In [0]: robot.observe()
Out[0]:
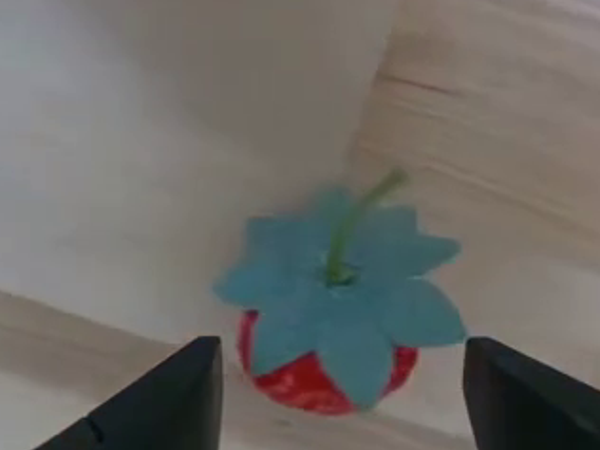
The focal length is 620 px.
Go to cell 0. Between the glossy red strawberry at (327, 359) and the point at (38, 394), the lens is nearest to the glossy red strawberry at (327, 359).
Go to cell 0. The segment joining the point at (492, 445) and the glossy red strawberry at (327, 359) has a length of 3.0 centimeters.
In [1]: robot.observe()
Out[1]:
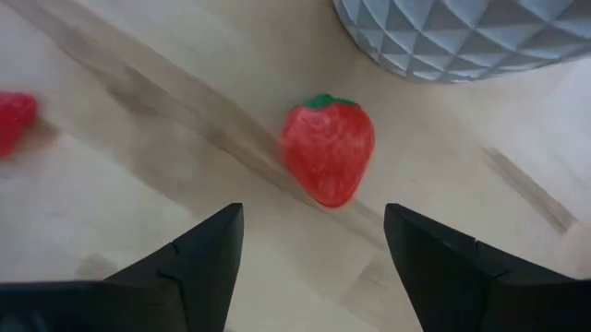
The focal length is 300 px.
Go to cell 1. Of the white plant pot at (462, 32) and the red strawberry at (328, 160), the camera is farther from the red strawberry.
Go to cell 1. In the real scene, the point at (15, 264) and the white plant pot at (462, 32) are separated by 21.8 centimeters, point to point.
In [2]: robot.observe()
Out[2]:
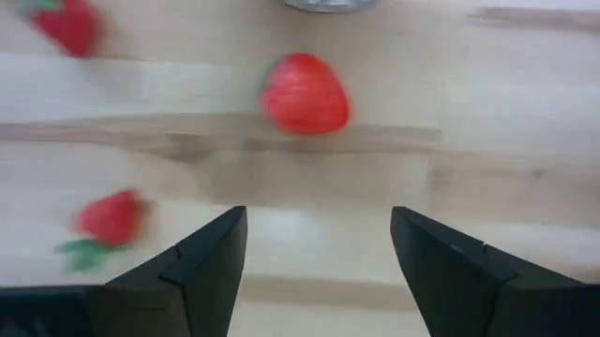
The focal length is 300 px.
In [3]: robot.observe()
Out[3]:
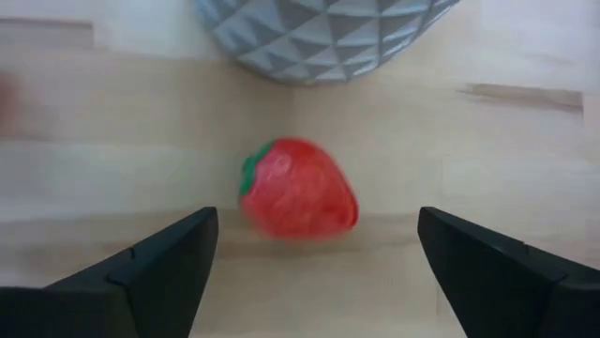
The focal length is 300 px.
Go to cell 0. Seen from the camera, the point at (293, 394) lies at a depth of 10.9 centimeters.
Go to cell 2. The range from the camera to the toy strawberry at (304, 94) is 15.1 centimeters.
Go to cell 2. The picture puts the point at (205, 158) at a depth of 19.5 centimeters.
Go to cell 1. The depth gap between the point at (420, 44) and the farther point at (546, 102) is 6.3 centimeters.
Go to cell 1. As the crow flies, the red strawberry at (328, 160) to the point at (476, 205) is 11.3 centimeters.
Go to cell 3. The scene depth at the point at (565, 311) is 5.8 centimeters.
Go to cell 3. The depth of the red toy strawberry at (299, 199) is 11.4 centimeters.
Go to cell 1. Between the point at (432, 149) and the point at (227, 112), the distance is 11.7 centimeters.
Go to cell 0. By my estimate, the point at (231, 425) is 13.5 centimeters from the camera.
